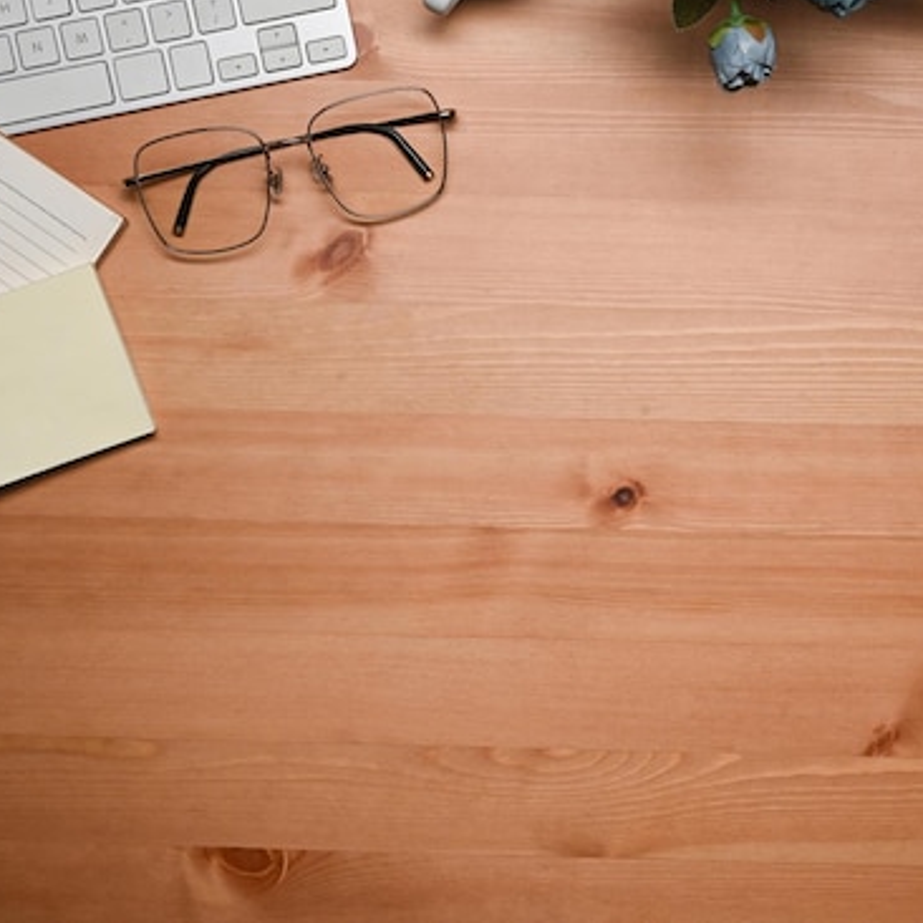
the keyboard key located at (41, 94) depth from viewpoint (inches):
37.3
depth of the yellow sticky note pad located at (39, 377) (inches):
37.3
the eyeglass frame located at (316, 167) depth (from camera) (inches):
37.5
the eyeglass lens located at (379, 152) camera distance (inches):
37.5
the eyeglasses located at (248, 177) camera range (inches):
37.6
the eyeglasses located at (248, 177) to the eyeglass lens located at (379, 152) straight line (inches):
2.3
